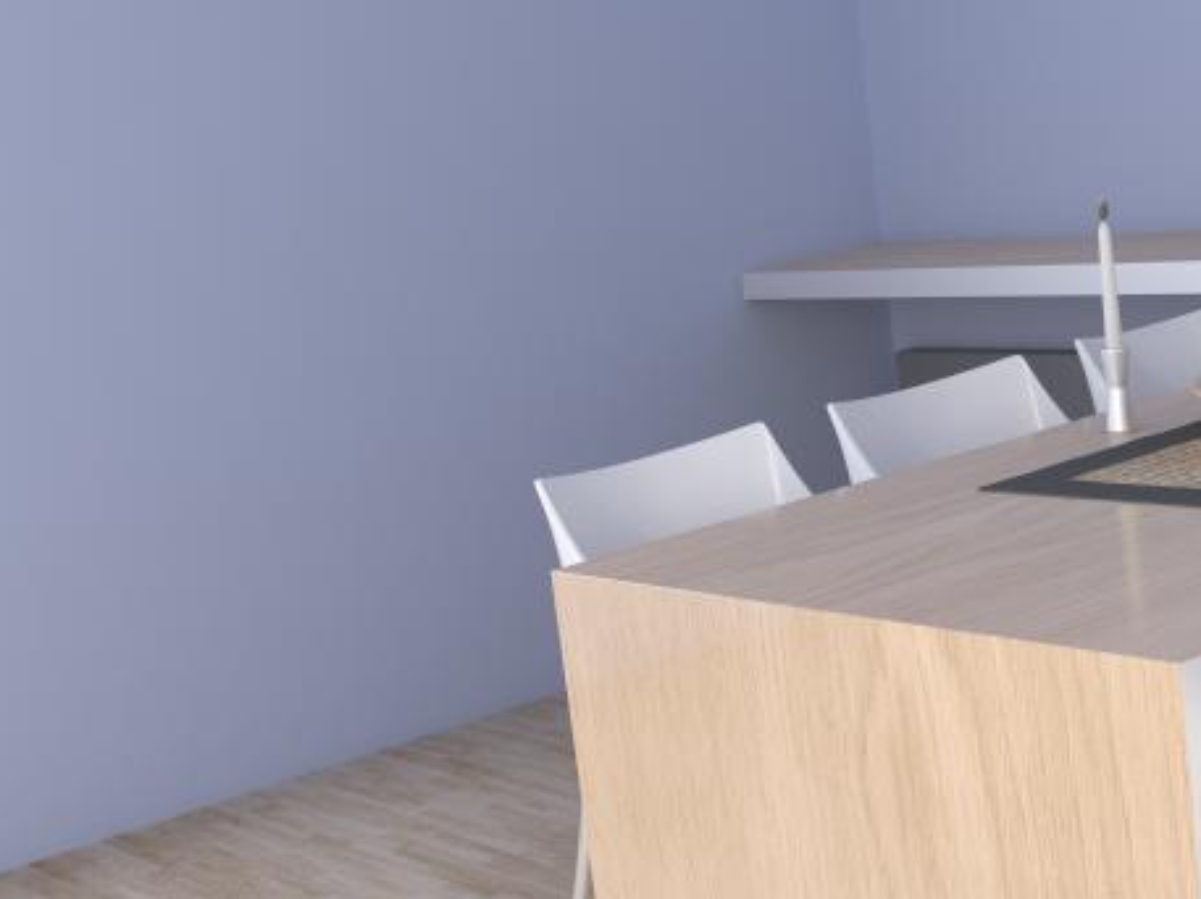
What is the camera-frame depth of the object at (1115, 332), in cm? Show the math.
Edge pixels: (1106, 201), (1118, 434)
True span parallel to the image plane ≈ 34.4 cm
Apparent span = √((1118 - 1106)² + (434 - 201)²) = 233 px
Focal length ≈ 2330 px
Depth = focal length · true span / apparent span = 2330 · 34.4 / 233 = 344.0 cm
